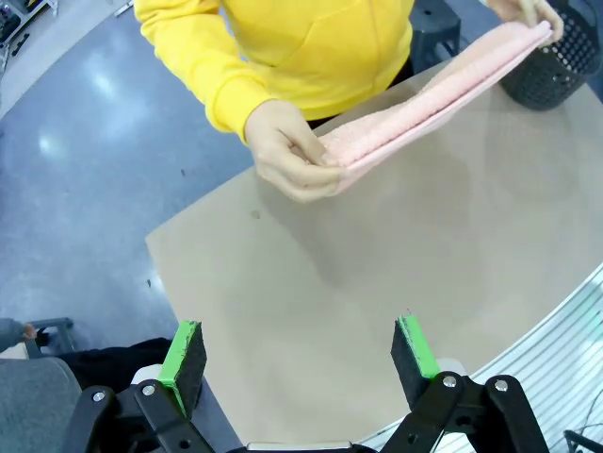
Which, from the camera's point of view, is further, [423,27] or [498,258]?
[423,27]

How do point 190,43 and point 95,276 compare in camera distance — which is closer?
point 190,43

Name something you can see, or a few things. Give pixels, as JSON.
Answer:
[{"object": "towel", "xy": [424, 99]}]

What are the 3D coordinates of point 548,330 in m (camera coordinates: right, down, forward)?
(0.614, 0.245, 0.664)

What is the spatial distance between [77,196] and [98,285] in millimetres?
627

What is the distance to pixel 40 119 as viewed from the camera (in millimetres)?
2169

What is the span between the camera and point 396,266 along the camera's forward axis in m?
0.632

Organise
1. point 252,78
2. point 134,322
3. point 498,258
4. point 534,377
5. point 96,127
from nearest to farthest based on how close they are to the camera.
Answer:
1. point 252,78
2. point 498,258
3. point 534,377
4. point 134,322
5. point 96,127

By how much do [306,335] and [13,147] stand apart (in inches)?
123.17

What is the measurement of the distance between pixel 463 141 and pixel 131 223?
1.714 meters

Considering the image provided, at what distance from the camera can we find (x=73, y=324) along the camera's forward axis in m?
1.711

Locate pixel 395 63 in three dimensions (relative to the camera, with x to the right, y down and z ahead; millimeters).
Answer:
(217, -386, 702)

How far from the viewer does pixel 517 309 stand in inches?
22.43

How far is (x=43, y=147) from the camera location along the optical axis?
207.8 cm

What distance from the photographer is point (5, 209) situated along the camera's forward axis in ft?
6.713

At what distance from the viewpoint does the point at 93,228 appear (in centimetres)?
181.1

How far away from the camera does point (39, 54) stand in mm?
2224

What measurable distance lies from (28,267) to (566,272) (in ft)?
9.210
